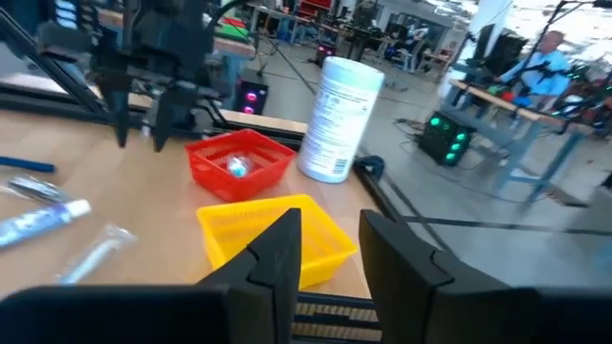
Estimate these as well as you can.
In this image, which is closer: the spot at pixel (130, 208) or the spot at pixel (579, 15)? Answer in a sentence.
Comparing the spot at pixel (130, 208) with the spot at pixel (579, 15), the nearer to the camera is the spot at pixel (130, 208).
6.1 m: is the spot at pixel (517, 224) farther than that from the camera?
No.
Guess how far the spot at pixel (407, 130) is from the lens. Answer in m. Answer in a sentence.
The camera is separated from the spot at pixel (407, 130) by 4.3 m.
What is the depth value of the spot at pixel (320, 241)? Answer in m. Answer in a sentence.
The distance from the camera to the spot at pixel (320, 241) is 0.4 m.
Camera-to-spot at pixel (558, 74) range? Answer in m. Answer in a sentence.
The distance between the lens and the spot at pixel (558, 74) is 3.0 m.
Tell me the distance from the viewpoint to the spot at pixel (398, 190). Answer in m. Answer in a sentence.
The range from the camera to the spot at pixel (398, 190) is 2.6 m.
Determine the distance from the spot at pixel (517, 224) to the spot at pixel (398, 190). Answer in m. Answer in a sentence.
The segment joining the spot at pixel (517, 224) and the spot at pixel (398, 190) has a length of 1.1 m.
